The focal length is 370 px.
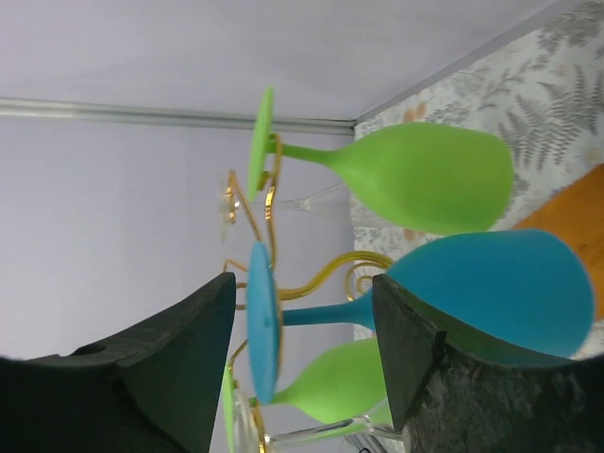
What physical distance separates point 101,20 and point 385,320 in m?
0.494

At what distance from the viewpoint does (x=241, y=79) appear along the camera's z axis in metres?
0.628

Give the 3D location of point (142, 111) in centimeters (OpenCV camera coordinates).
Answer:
(-35.3, -25.9, 79.8)

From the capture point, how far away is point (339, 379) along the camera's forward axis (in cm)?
32.3

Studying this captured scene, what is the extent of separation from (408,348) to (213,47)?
0.519m

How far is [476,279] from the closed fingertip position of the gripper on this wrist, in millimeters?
90

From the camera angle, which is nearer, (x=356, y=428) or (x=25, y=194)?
(x=356, y=428)

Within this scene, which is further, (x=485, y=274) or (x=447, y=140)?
(x=447, y=140)

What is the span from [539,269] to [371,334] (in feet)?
2.224

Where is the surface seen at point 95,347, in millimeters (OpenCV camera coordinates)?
(-42, 23, 73)

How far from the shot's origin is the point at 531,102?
420mm

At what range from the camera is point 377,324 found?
135 mm

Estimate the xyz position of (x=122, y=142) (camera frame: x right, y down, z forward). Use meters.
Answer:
(-0.405, -0.196, 0.812)

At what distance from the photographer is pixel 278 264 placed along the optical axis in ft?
3.038

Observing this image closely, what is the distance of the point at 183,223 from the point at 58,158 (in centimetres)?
29.2

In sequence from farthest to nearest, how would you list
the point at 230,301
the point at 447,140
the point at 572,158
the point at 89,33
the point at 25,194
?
the point at 25,194
the point at 89,33
the point at 572,158
the point at 447,140
the point at 230,301

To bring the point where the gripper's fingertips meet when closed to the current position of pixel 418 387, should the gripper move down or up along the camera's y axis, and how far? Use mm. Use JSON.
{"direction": "down", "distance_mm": 18}

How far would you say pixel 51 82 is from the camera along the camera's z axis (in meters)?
0.634

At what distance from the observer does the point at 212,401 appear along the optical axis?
111mm

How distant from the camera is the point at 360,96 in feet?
2.385

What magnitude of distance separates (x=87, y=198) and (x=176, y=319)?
0.841 meters

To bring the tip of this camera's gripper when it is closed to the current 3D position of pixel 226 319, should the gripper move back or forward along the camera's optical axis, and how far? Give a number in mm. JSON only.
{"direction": "back", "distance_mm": 20}

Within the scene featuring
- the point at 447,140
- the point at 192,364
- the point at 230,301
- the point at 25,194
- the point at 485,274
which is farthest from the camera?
the point at 25,194

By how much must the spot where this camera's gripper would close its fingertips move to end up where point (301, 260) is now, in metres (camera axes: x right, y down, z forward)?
(-0.009, 0.055, 0.791)

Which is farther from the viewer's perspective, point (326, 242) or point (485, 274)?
point (326, 242)

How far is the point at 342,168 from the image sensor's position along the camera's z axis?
0.836 ft

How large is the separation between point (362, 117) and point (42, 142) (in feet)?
2.284
